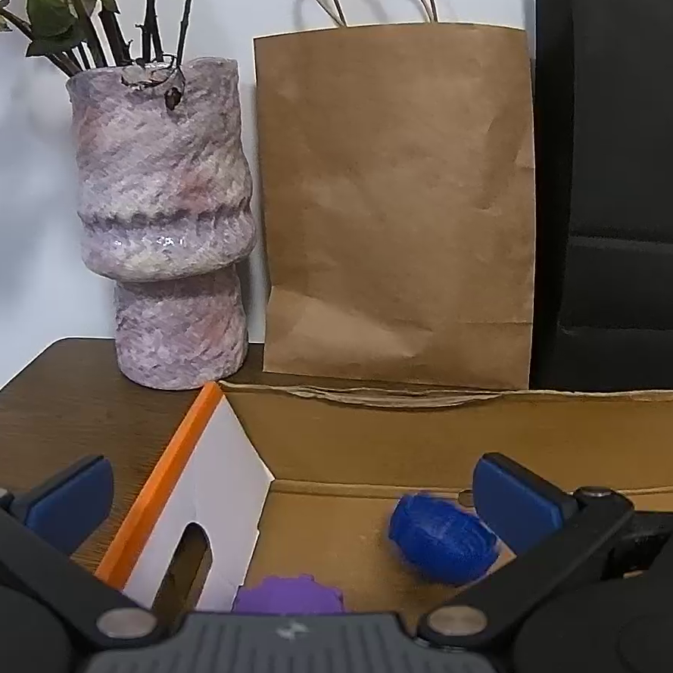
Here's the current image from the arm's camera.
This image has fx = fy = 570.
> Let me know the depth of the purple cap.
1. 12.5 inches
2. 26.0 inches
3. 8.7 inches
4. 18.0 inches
3.
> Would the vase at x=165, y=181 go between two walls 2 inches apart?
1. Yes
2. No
2.
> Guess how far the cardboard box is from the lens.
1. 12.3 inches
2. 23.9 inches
1.
